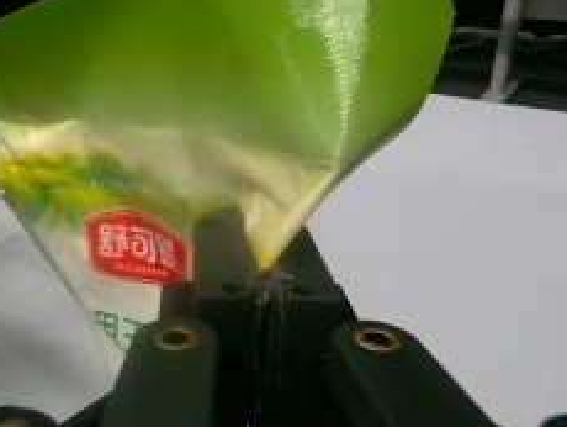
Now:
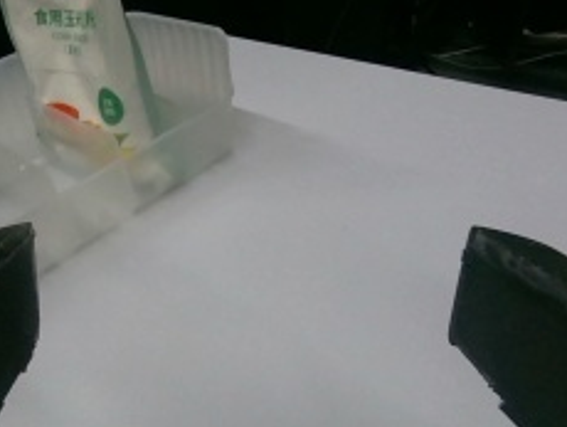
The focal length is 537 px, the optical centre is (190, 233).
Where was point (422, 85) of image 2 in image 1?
hidden
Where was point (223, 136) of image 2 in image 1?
hidden
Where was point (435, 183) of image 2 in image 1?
hidden
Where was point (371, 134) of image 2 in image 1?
hidden
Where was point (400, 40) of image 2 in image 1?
hidden
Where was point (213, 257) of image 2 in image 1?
hidden
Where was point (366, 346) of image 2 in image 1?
hidden
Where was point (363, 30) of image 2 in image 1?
hidden
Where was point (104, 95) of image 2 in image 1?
out of view
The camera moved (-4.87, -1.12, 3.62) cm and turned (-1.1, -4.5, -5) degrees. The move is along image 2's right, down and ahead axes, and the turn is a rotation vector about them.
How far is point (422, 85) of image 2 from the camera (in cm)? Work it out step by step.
In image 1: hidden, so can't triangulate
Estimated depth ≈ 47.9 cm
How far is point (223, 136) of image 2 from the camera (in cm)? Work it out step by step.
In image 1: hidden, so can't triangulate
Estimated depth ≈ 41.3 cm
